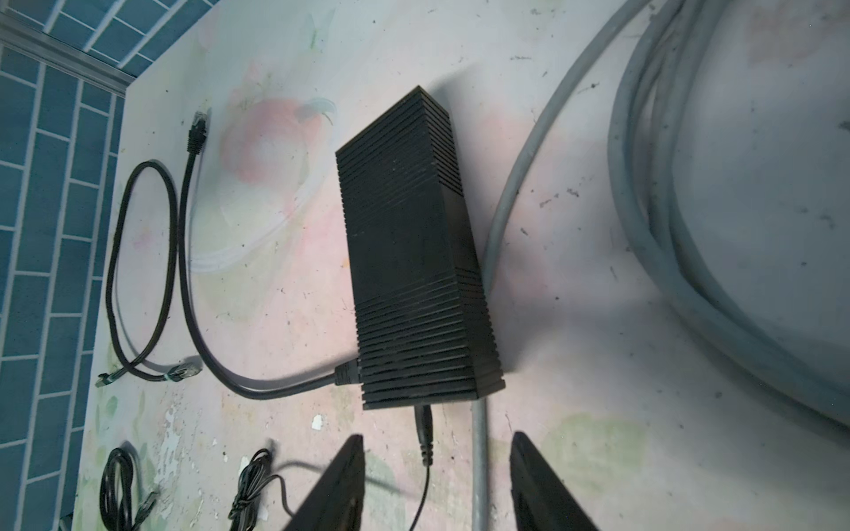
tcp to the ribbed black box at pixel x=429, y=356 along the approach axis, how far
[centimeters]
Roughly 4.0 cm ahead of the tips.

